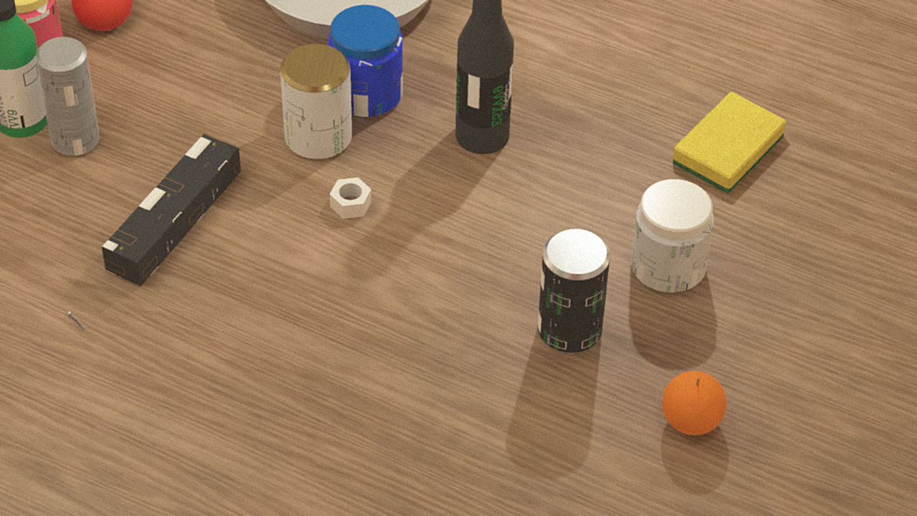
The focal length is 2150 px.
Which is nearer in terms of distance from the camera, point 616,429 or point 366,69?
point 616,429

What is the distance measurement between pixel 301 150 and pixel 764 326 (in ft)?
1.755

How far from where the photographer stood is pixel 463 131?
233.9cm

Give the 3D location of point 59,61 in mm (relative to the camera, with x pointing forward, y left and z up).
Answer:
(2245, 417, 205)

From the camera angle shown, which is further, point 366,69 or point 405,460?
point 366,69

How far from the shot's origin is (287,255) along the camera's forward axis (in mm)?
2251

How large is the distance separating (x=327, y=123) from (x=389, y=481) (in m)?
0.436

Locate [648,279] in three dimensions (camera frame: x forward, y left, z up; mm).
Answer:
(2215, -196, -23)

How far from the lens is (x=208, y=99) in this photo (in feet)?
7.880

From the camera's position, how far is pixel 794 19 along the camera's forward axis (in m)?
2.507

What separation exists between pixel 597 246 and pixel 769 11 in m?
0.546

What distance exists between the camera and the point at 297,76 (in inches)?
89.42

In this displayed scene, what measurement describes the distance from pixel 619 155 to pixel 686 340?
26.6cm

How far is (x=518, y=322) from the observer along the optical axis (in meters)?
2.196

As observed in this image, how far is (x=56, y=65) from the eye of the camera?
2241 millimetres

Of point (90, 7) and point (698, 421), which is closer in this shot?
point (698, 421)

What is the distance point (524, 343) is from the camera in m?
2.177
